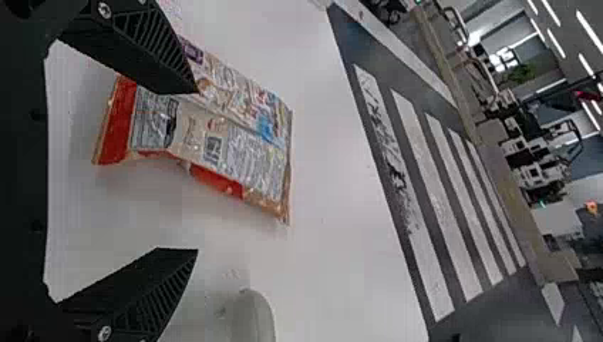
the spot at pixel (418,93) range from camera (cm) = 431
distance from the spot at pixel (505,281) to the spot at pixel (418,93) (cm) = 266
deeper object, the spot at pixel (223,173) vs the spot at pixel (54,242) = spot at pixel (223,173)
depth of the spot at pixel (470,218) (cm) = 374
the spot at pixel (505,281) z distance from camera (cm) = 380
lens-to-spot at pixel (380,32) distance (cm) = 412
